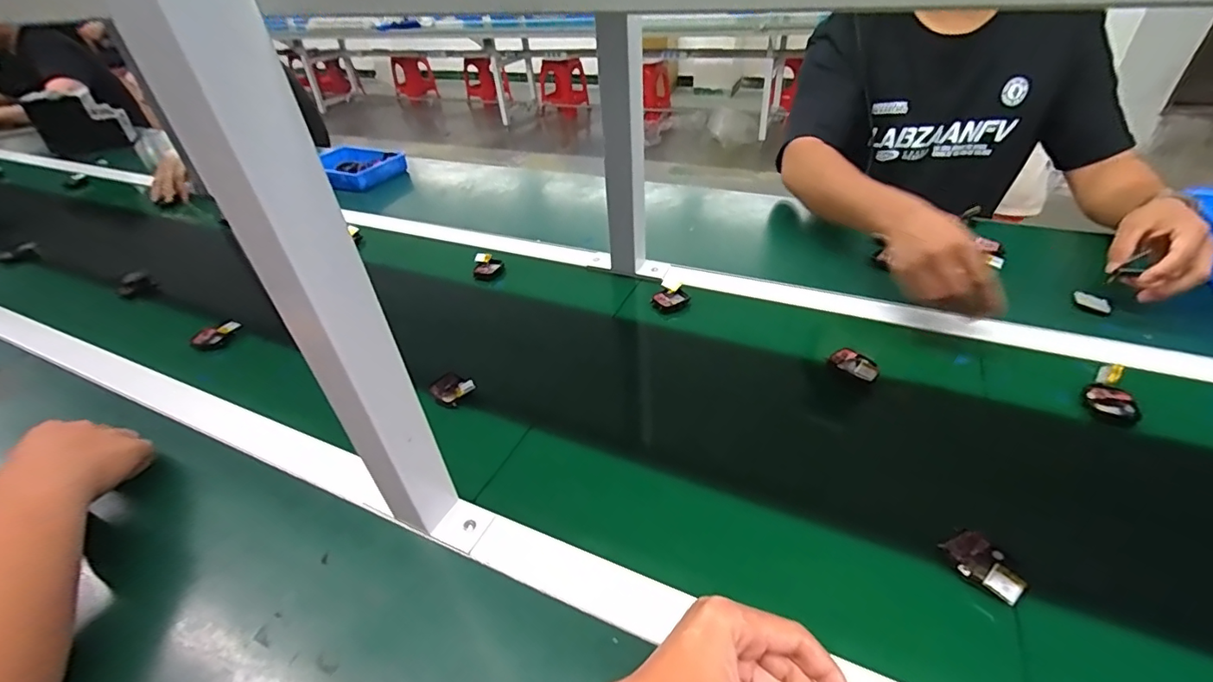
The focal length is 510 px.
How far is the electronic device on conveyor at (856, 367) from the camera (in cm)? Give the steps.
Edges: (832, 353), (879, 375)
Actual span ≈ 5.5 cm
Span in the image = √((879 − 832)² + (375 − 353)²) = 52 px
Depth = focal length × actual span ÷ span in the image = 510 × 5.5 ÷ 52 = 53.9 cm
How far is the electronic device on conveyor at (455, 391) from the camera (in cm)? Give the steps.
Edges: (441, 404), (471, 378)
Actual span ≈ 4.4 cm
Span in the image = √((471 − 441)² + (404 − 378)²) = 40 px
Depth = focal length × actual span ÷ span in the image = 510 × 4.4 ÷ 40 = 56.1 cm
